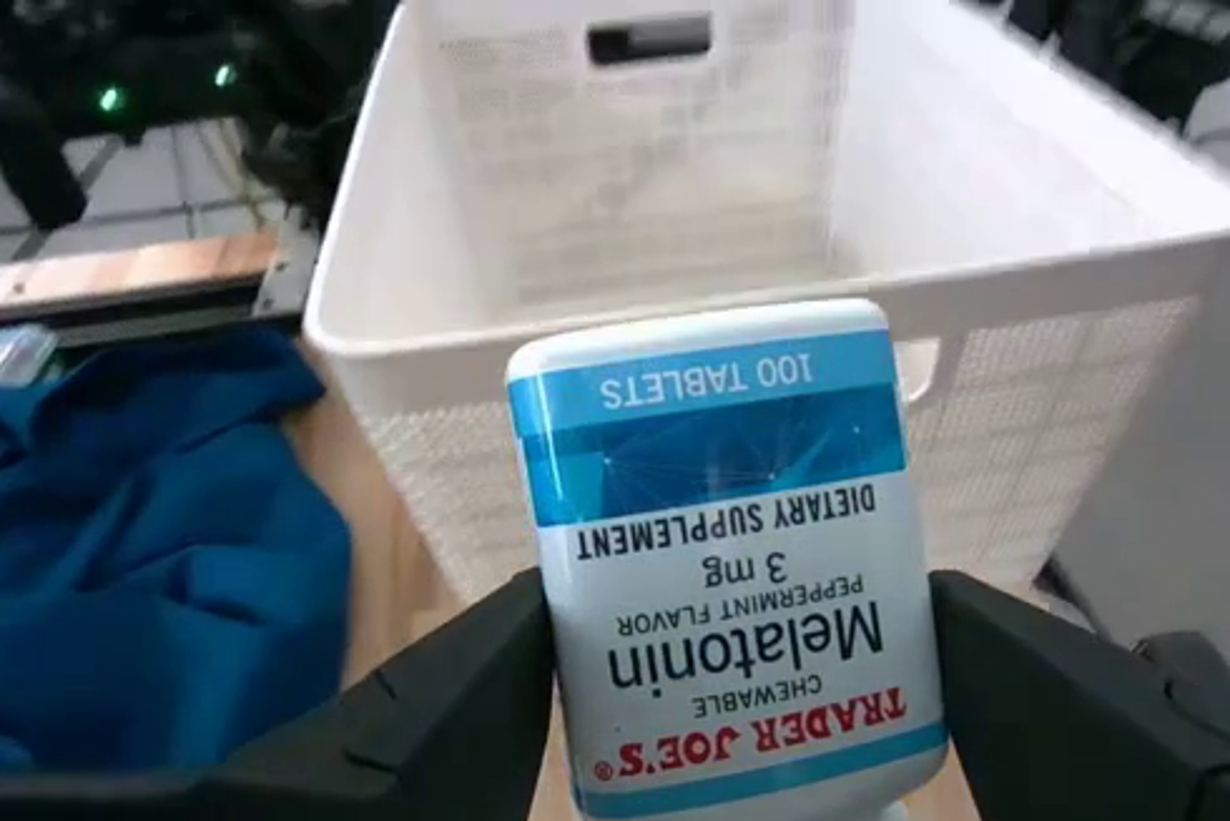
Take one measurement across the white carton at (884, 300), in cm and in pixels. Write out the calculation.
Actual size: about 27.4 cm
Edge pixels: (310, 300), (1196, 300)
Apparent size = 1196 - 310 = 886 px
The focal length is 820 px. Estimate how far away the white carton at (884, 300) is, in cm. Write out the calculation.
Depth = focal length * actual size / apparent size = 820 * 27.4 / 886 = 25.4 cm
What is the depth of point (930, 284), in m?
0.23
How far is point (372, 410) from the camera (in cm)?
23.9
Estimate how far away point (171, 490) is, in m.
0.44
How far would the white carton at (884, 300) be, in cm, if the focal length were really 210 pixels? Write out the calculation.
Depth = focal length * actual size / apparent size = 210 * 27.4 / 886 = 6.5 cm
